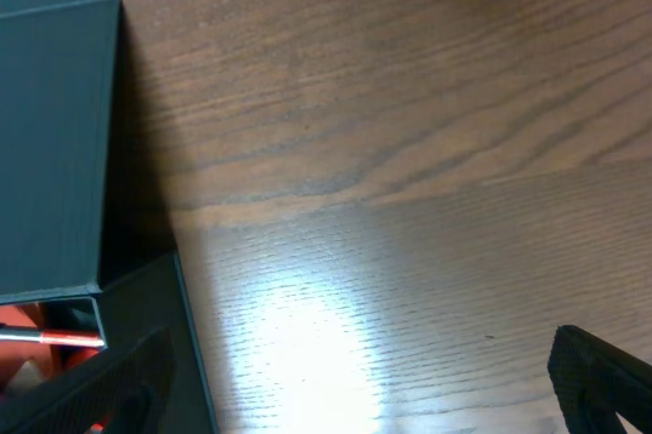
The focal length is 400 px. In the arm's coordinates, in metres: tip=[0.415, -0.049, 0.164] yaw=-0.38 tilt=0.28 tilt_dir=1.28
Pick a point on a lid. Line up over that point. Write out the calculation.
Lid: pixel (43, 35)
Going straight down, the gripper lands at: (367, 226)
Gap right in the picture ≈ -0.203 m
Gap up in the picture ≈ 0.122 m
Picture right, in the arm's axes = (cos(yaw), sin(yaw)) = (cos(-0.38), sin(-0.38)) = (0.929, -0.371)
Picture up, in the arm's axes = (-sin(yaw), cos(yaw)) = (0.371, 0.929)
Move = gap right × picture right + gap up × picture up = -0.203 × (0.929, -0.371) + 0.122 × (0.371, 0.929) = (-0.143, 0.189) m
Goal = tip + move = (0.415, -0.049) + (-0.143, 0.189) = (0.272, 0.140) m
Length of the move = √((-0.143)² + 0.189²) = 0.237 m
Lined up already (within 0.02 m)? 0.237 ≥ 0.02, so no
